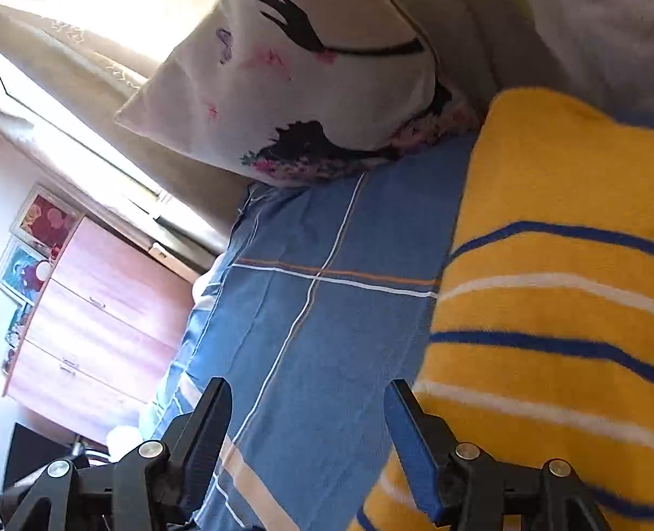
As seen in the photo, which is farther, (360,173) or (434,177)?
(360,173)

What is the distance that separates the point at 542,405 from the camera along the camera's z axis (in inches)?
3.28

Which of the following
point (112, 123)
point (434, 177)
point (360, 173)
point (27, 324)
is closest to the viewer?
point (434, 177)

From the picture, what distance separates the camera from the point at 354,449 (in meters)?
0.188

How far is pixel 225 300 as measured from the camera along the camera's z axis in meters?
0.477

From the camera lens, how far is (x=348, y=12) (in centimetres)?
17.0

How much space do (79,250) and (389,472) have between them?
1922mm

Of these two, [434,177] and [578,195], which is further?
[434,177]

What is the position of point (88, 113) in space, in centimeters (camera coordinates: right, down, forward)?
(-43.7, -30.1, 45.7)

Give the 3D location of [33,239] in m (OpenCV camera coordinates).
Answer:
(-1.887, -0.232, 1.522)

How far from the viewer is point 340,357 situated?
24.8 cm

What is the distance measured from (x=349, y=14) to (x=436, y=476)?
240mm

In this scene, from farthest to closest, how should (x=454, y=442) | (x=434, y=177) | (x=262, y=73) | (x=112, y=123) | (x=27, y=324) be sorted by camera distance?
(x=27, y=324) → (x=112, y=123) → (x=434, y=177) → (x=262, y=73) → (x=454, y=442)

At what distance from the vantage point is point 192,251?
1.516 metres

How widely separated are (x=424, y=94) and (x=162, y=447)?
294 mm

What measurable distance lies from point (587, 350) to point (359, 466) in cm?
15.2

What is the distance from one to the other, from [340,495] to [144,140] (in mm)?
630

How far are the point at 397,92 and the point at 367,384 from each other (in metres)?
0.228

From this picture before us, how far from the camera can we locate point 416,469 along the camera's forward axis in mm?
73

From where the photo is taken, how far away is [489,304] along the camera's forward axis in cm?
11.8

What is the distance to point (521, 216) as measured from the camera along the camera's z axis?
126 millimetres

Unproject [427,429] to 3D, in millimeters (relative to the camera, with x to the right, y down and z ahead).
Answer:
(28, 44, 80)

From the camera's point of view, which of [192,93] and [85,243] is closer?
[192,93]
